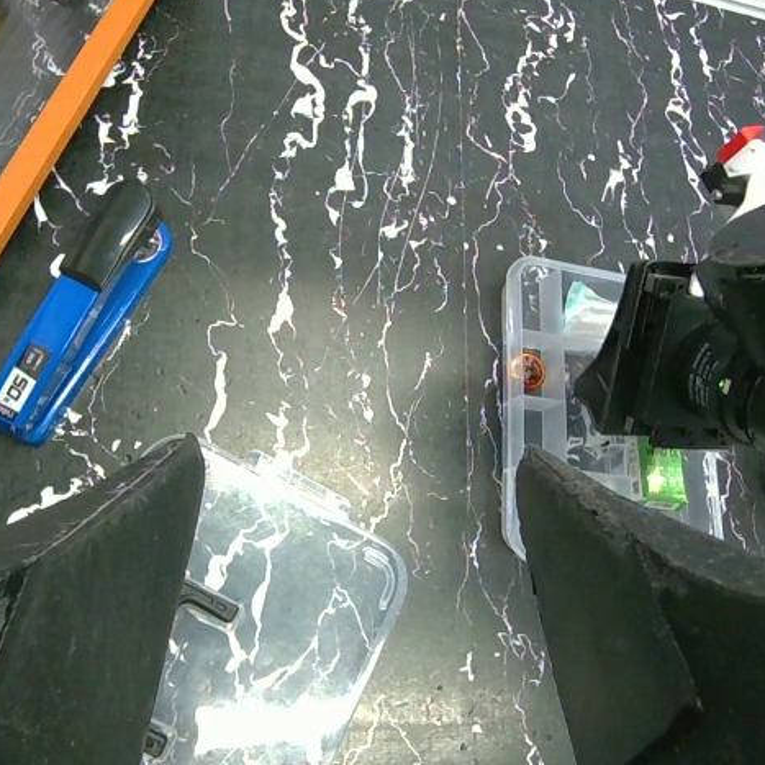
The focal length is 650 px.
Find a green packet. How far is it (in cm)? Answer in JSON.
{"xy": [660, 466], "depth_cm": 42.4}
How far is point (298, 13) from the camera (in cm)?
47.3
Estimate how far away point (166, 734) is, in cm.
32.9
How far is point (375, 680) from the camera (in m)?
0.367
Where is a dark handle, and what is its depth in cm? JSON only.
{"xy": [125, 223], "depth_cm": 33.9}
